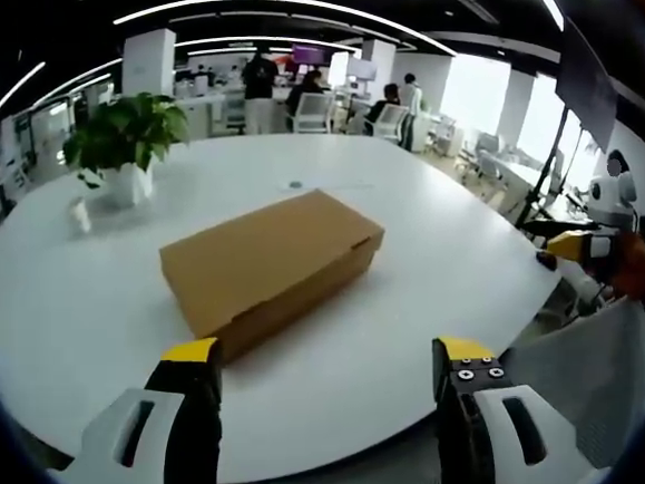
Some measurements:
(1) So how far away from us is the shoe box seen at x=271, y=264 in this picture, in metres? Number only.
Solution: 0.27
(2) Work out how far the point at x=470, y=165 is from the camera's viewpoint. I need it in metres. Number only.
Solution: 3.43
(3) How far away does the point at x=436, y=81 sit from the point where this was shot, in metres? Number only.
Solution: 4.45
